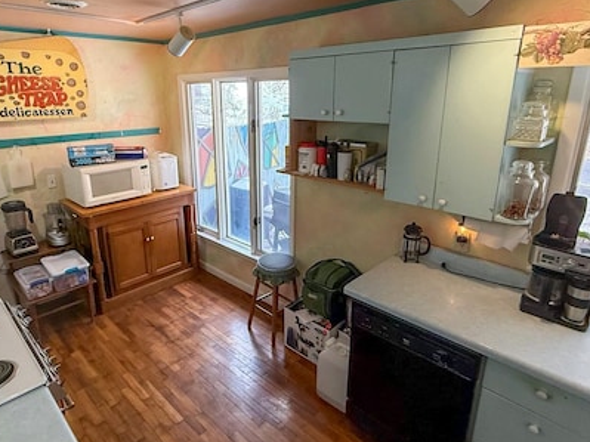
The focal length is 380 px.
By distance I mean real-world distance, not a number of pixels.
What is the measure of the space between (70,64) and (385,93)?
2.68 metres

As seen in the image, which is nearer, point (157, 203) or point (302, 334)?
point (302, 334)

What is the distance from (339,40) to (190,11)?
988 mm

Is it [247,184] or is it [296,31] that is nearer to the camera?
[296,31]

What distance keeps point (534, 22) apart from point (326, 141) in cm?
128

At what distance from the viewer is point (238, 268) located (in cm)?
367

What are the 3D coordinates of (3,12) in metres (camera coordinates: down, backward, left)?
(-1.37, -2.25, 1.92)

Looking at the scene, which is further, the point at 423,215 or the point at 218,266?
the point at 218,266

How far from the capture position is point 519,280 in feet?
6.85

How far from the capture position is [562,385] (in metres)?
1.51

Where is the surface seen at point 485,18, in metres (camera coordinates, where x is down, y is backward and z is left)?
(-0.99, -1.87, -0.91)

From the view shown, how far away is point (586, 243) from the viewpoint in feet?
5.95

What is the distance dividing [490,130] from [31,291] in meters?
3.09

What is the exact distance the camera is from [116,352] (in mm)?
2789

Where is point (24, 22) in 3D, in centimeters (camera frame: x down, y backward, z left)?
(-151, -262, 206)

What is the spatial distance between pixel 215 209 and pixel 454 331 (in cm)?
268

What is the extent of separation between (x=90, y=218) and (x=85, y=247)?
1.31 ft

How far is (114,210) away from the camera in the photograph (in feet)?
10.0

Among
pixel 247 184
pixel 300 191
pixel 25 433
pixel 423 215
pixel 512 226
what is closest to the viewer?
pixel 25 433

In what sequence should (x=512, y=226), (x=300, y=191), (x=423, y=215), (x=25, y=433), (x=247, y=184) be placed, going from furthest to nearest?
(x=247, y=184) → (x=300, y=191) → (x=423, y=215) → (x=512, y=226) → (x=25, y=433)

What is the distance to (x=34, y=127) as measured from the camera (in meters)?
2.97

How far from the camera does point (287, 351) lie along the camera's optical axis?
287 cm

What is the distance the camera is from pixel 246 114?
10.6 feet
